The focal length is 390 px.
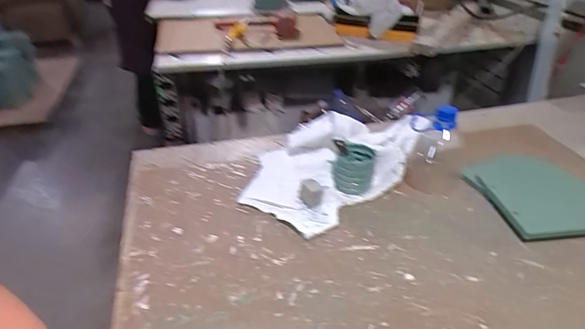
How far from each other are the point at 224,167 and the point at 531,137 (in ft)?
2.117

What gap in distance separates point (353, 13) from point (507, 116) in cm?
81.1

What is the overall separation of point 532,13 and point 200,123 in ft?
4.565

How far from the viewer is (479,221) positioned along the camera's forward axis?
0.613 m

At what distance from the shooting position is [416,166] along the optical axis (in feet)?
2.265

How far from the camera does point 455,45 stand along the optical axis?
56.77 inches

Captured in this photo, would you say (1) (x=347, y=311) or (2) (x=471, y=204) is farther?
(2) (x=471, y=204)

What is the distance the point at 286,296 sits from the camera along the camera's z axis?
489 millimetres

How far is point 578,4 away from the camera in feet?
3.928

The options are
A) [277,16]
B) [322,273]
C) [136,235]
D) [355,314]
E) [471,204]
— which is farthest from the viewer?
[277,16]

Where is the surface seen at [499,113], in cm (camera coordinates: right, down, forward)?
(47.7, -11.7, 90.2)

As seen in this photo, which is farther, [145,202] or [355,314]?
[145,202]

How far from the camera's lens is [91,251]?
87.94 inches

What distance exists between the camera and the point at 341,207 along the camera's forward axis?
0.625 meters

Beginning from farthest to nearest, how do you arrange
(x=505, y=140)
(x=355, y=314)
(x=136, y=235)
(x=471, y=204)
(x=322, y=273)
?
1. (x=505, y=140)
2. (x=471, y=204)
3. (x=136, y=235)
4. (x=322, y=273)
5. (x=355, y=314)

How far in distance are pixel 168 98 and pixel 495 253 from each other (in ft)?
3.776

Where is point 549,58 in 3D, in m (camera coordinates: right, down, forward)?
(0.879, -0.362, 1.338)

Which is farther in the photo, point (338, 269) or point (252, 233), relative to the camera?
point (252, 233)

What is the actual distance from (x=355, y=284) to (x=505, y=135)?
0.544 metres

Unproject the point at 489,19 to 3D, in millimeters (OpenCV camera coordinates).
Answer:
(771, -568, 1531)

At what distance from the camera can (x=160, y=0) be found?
215.8 centimetres

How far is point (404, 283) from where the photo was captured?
51.1 centimetres

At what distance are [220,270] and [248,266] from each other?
37mm
